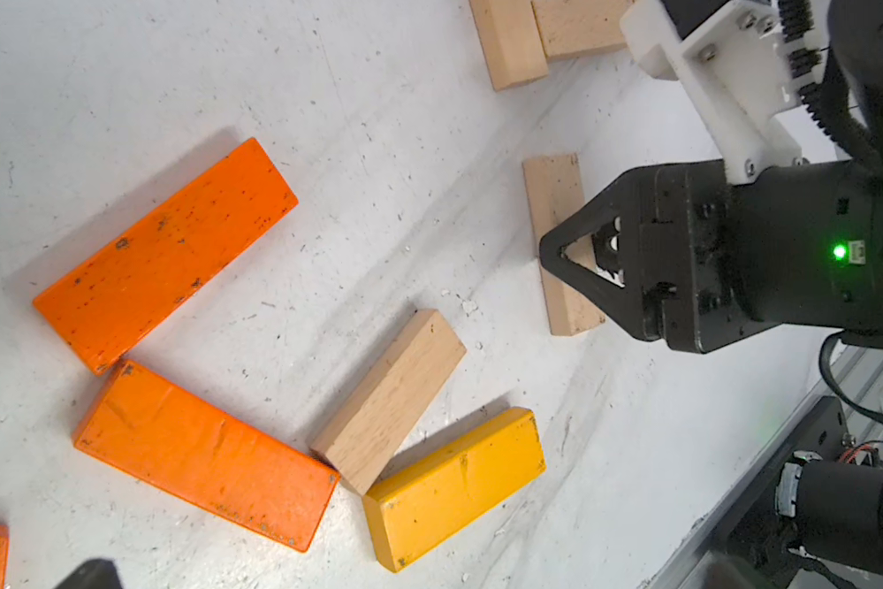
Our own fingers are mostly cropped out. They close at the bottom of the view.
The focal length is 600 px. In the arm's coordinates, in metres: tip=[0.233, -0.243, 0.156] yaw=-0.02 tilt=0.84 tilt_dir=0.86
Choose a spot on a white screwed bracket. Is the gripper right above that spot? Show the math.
White screwed bracket: pixel (731, 71)
Spot straight below the gripper: (174, 460)
Offset right in the picture ≈ 0.181 m
Offset up in the picture ≈ 0.136 m
Picture right, in the arm's axes = (cos(yaw), sin(yaw)) = (cos(-0.02), sin(-0.02)) = (1.000, -0.020)
Picture up, in the arm's axes = (-sin(yaw), cos(yaw)) = (0.020, 1.000)
Move = offset right × picture right + offset up × picture up = 0.181 × (1.000, -0.020) + 0.136 × (0.020, 1.000) = (0.184, 0.132) m
Goal = tip + move = (0.233, -0.243) + (0.184, 0.132) = (0.417, -0.111) m
Length of the move = √(0.184² + 0.132²) = 0.226 m
Lined up (within 0.02 m)? 0.226 ≥ 0.02, so no
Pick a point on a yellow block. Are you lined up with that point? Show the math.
Yellow block: pixel (424, 501)
Spot straight below the gripper: (174, 460)
Offset right in the picture ≈ 0.101 m
Offset up in the picture ≈ -0.025 m
Picture right, in the arm's axes = (cos(yaw), sin(yaw)) = (cos(-0.02), sin(-0.02)) = (1.000, -0.020)
Picture up, in the arm's axes = (-sin(yaw), cos(yaw)) = (0.020, 1.000)
Move = offset right × picture right + offset up × picture up = 0.101 × (1.000, -0.020) + (-0.025) × (0.020, 1.000) = (0.101, -0.027) m
Goal = tip + move = (0.233, -0.243) + (0.101, -0.027) = (0.334, -0.270) m
Length of the move = √(0.101² + (-0.027)²) = 0.105 m
Lined up (within 0.02 m)? 0.105 ≥ 0.02, so no
